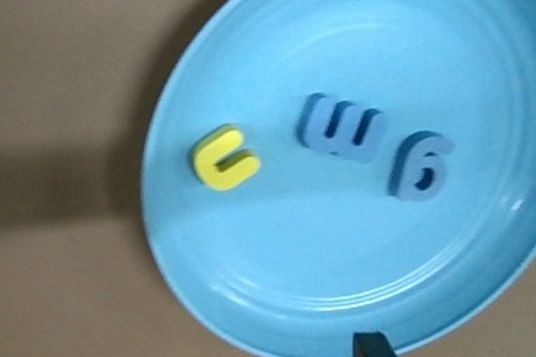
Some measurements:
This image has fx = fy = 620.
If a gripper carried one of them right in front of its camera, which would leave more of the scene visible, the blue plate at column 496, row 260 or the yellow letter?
the yellow letter

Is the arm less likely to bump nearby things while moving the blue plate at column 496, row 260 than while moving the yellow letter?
no

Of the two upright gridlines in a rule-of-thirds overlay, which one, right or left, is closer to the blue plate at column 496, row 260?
right

